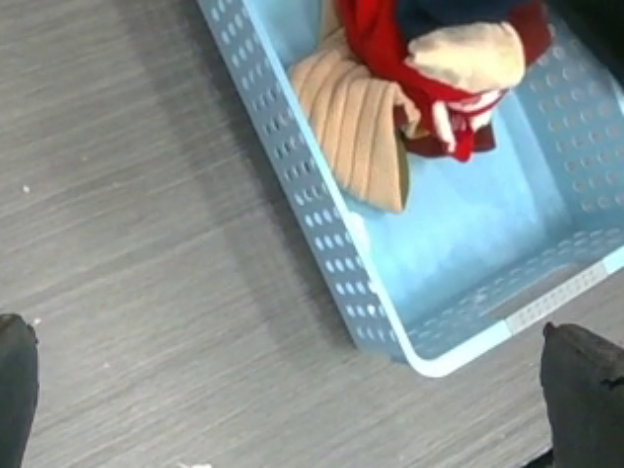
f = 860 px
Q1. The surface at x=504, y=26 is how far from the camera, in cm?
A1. 50.0 cm

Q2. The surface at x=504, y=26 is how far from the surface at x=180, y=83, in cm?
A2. 19.5 cm

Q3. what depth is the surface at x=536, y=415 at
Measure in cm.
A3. 58.6 cm

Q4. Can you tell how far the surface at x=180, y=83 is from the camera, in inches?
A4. 20.1 in

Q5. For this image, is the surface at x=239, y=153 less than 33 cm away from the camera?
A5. no

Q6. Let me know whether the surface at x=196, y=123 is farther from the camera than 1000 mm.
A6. no

